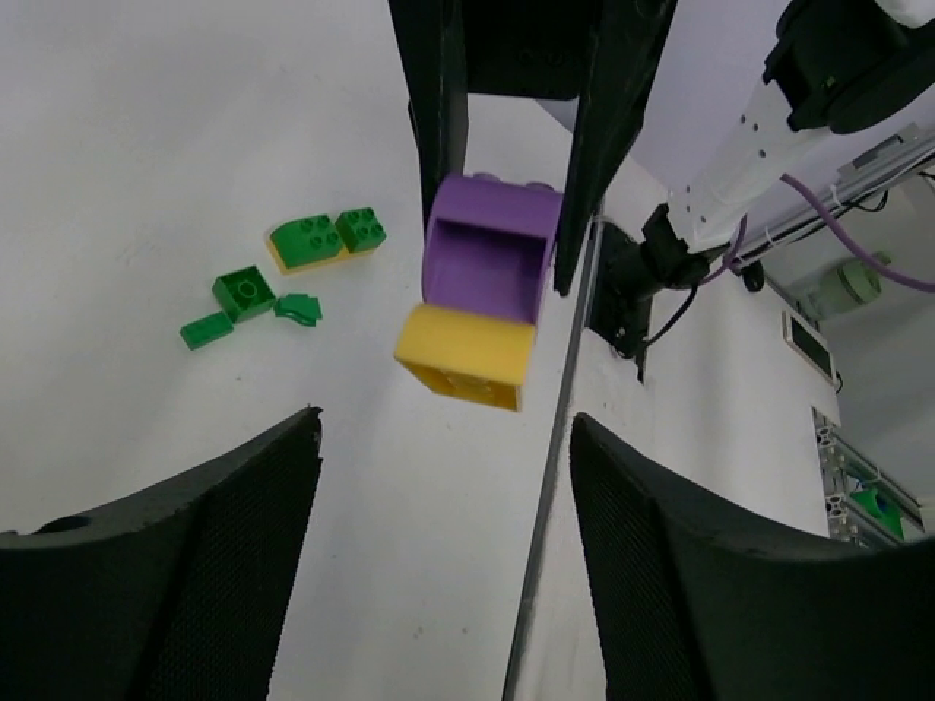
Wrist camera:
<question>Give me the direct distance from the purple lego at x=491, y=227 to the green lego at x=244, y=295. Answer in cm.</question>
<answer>about 31.7 centimeters</answer>
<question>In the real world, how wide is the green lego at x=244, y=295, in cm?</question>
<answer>about 3.5 centimeters</answer>
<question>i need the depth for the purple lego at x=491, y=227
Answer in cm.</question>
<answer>about 14.2 centimeters</answer>
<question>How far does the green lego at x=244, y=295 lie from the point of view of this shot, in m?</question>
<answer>about 0.412 meters</answer>
